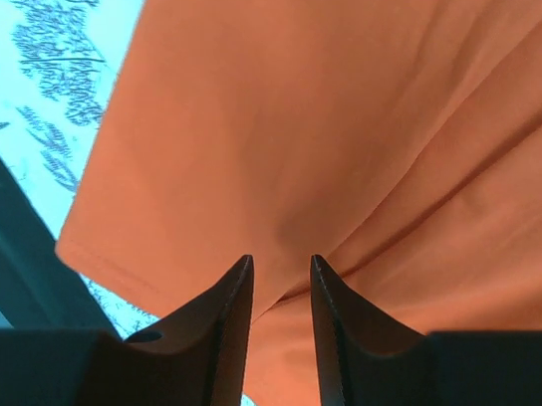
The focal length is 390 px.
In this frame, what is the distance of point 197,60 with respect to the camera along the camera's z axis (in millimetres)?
142

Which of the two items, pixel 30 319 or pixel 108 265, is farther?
pixel 30 319

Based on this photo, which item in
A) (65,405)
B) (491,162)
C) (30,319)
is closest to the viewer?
(65,405)

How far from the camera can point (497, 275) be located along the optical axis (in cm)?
14.0

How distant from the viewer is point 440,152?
126 mm

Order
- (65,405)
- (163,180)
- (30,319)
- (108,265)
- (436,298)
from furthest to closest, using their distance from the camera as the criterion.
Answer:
1. (30,319)
2. (108,265)
3. (163,180)
4. (436,298)
5. (65,405)

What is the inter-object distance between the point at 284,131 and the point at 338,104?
23 mm

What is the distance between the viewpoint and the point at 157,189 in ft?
0.593

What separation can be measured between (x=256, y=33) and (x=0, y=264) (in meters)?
0.254

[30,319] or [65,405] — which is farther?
[30,319]

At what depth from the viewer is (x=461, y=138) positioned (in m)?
0.122

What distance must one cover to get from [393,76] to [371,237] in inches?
2.45

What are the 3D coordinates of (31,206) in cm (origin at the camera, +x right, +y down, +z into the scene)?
(-13.6, 0.2, 22.6)

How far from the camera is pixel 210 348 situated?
0.069m

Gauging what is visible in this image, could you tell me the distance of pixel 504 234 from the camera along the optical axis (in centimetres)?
13.2

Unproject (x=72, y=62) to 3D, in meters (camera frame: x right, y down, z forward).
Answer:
(-0.082, -0.058, 0.163)

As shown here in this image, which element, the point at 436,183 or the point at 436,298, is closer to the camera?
the point at 436,183

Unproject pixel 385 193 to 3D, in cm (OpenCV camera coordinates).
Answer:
(4.1, -0.3, 14.1)

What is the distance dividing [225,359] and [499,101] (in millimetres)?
104

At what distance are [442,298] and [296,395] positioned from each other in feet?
0.362

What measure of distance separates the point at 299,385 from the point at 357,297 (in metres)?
0.138

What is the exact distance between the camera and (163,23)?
14.0 cm

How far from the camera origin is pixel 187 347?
63 millimetres
